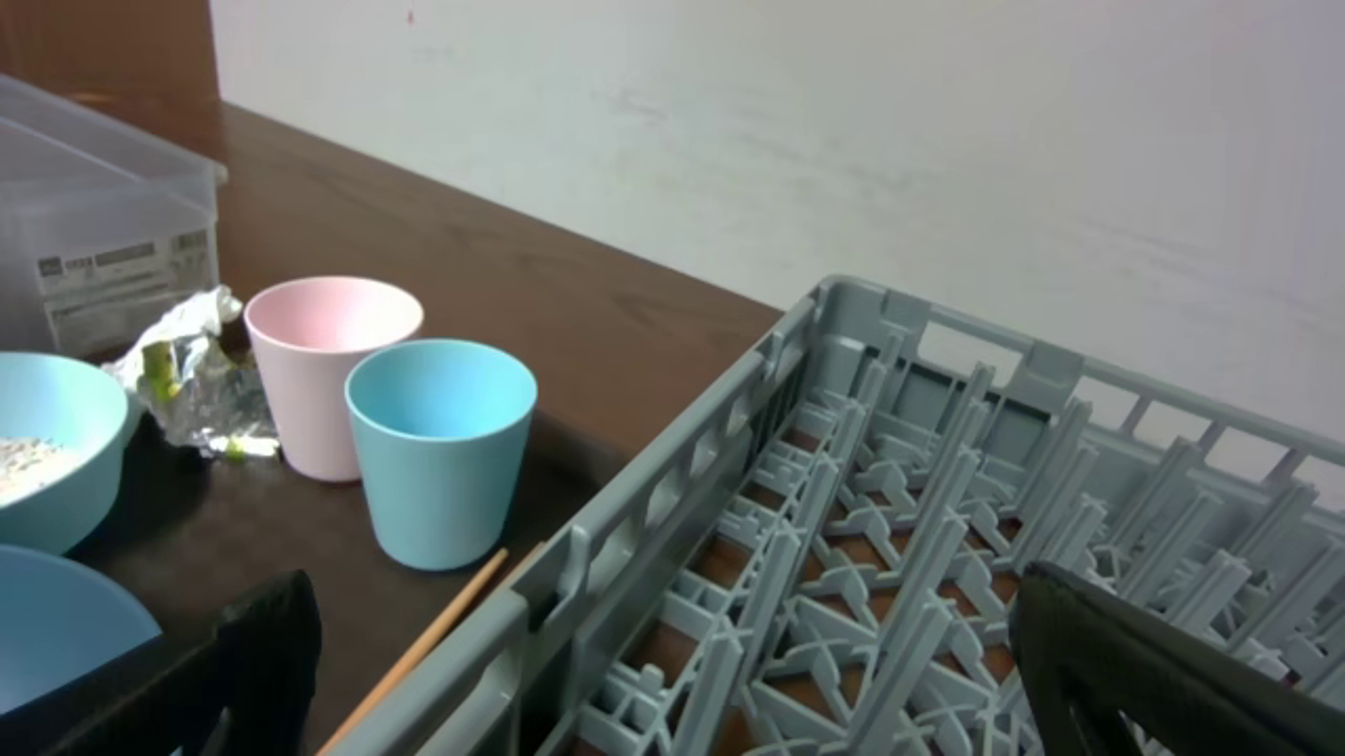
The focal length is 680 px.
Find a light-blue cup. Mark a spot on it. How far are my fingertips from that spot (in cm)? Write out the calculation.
Where the fingertips would meet: at (664, 624), depth ≈ 9.5 cm
Light-blue cup: at (442, 391), depth ≈ 31.7 cm
Ahead = object depth − fingertip depth = 31.7 − 9.5 = 22.2 cm
Right of the fingertips ≈ -10.4 cm
Down from the fingertips ≈ -2.7 cm
Distance = √(ahead² + right² + down²) = √(22.2² + (-10.4)² + (-2.7)²) = 24.7 cm
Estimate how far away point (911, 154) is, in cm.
54.6
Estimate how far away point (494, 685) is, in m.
0.19
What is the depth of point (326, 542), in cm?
30.5
